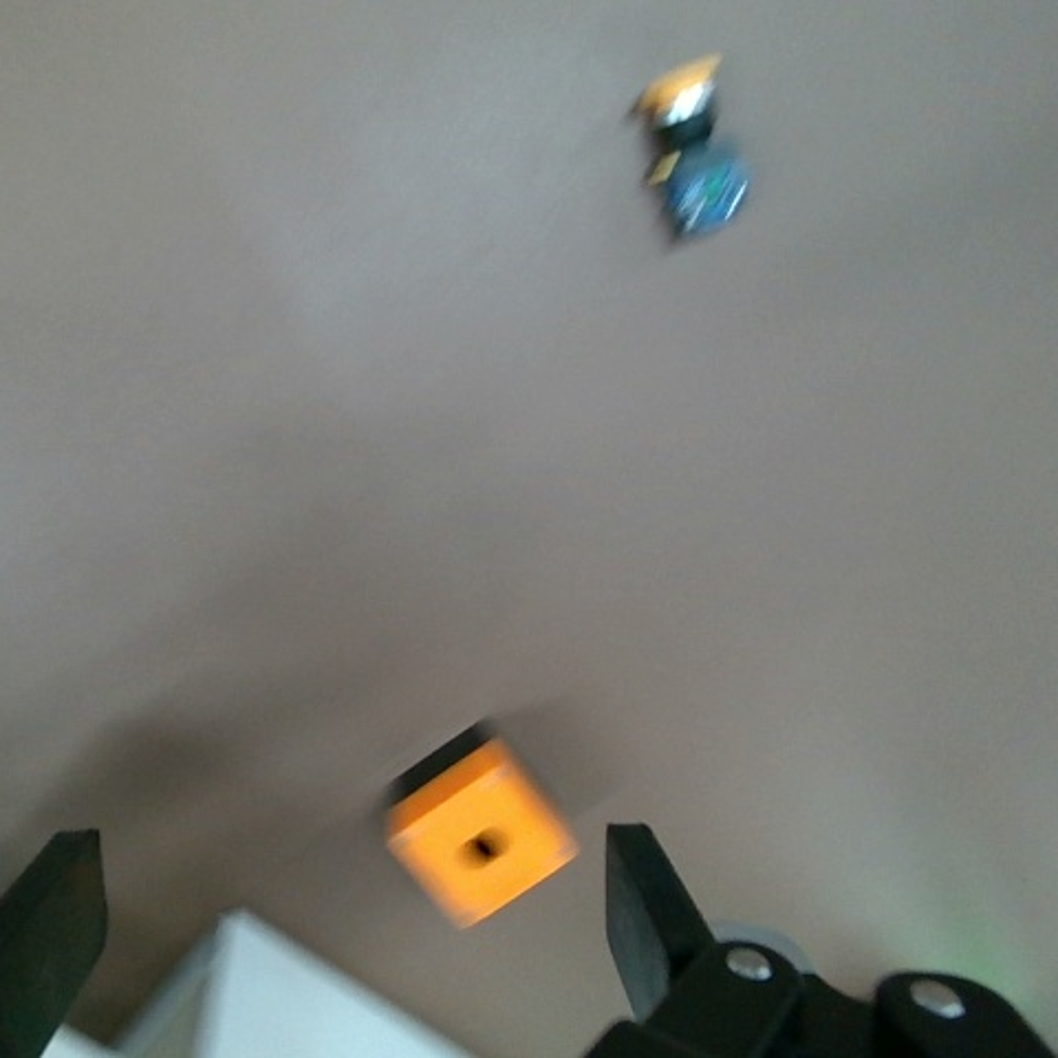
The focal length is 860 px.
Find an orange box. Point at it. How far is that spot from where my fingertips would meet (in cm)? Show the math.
Where the fingertips would meet: at (354, 843), depth ≈ 16.4 cm
Orange box: at (472, 827), depth ≈ 49.6 cm
Forward = object depth − fingertip depth = 49.6 − 16.4 = 33.2 cm
Right of the fingertips ≈ 4.7 cm
Down from the fingertips ≈ 11.2 cm
Total distance = √(forward² + right² + down²) = √(33.2² + 4.7² + 11.2²) = 35.4 cm
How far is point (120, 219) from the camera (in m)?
0.461
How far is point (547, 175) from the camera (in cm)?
46.5
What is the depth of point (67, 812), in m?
0.547
